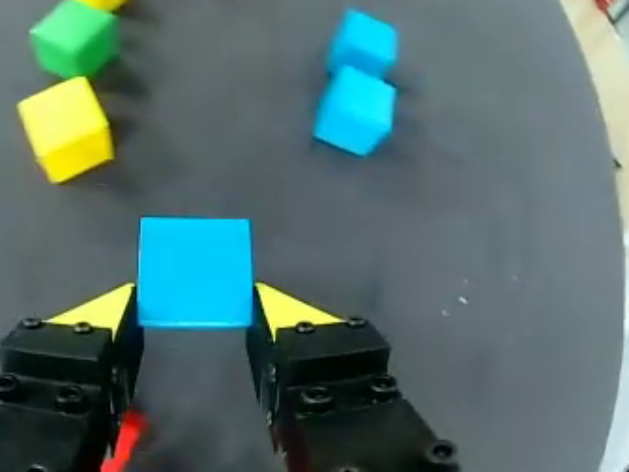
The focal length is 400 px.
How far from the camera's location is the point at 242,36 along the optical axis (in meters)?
0.201

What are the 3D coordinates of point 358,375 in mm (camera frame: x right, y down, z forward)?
(11, 30, 83)

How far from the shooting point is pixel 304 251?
17.7 centimetres

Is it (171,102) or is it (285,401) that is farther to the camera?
(171,102)

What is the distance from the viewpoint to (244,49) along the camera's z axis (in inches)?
7.81

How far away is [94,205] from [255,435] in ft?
0.394

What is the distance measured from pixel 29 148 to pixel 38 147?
3.5 centimetres

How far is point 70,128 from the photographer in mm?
126

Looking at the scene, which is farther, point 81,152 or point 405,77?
point 405,77

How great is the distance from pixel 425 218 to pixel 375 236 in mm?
34

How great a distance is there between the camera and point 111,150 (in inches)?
6.08

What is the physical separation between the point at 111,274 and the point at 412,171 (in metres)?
0.158

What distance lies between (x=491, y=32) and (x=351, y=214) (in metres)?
0.235

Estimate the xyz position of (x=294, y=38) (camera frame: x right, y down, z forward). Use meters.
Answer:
(-0.008, -0.115, 0.213)

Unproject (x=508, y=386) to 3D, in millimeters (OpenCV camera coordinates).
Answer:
(114, 90, 196)

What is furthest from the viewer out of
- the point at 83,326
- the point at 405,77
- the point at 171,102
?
the point at 405,77

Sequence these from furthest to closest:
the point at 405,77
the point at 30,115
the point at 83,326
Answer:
the point at 405,77 > the point at 30,115 > the point at 83,326

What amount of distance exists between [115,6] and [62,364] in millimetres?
205

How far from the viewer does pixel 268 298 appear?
0.098 metres

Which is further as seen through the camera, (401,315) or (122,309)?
(401,315)

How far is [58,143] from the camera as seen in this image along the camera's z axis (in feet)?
0.407

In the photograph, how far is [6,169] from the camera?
13.8 centimetres

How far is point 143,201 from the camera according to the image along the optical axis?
0.158 metres
